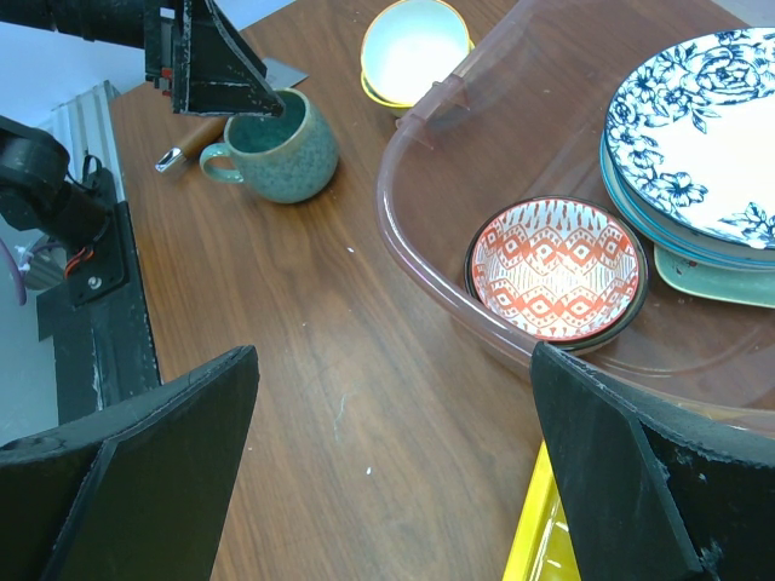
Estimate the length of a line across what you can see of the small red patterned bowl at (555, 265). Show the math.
Real span ~ 12.0 cm
Edges: (488, 220), (625, 312)
Span in the image = sqrt((625 - 488)**2 + (312 - 220)**2) = 165 px
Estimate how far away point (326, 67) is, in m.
0.617
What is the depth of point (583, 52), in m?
0.523
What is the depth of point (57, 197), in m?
0.497
